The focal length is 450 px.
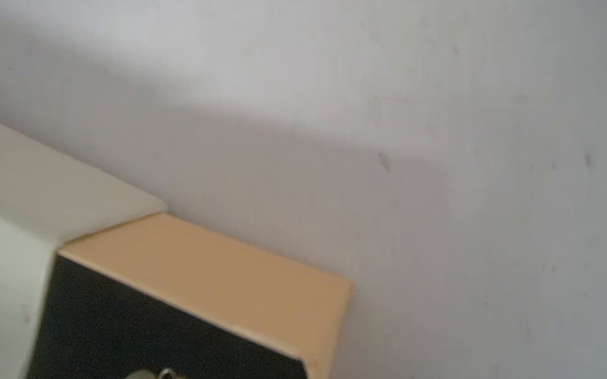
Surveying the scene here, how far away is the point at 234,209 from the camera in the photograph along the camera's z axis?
108 mm

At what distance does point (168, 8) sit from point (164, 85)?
18 millimetres

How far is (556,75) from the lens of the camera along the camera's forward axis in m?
0.089

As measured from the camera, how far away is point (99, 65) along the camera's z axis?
11.3cm

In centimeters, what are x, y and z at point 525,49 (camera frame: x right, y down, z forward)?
(4.2, -2.6, 9.0)

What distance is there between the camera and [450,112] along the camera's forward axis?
0.094m

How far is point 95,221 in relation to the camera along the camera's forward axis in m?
0.090

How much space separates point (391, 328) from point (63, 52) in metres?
0.106

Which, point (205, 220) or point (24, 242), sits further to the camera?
point (205, 220)

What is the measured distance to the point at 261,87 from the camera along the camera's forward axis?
0.103m

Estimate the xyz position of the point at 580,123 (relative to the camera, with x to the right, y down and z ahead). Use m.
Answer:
(0.052, -0.012, 0.089)

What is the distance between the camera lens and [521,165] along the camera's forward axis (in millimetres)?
92

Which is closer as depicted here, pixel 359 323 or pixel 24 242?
pixel 24 242

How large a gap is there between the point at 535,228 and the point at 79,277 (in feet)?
0.314

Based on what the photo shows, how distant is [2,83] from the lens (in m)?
0.121

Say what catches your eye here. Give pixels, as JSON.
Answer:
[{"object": "tan drawer", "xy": [217, 284]}]
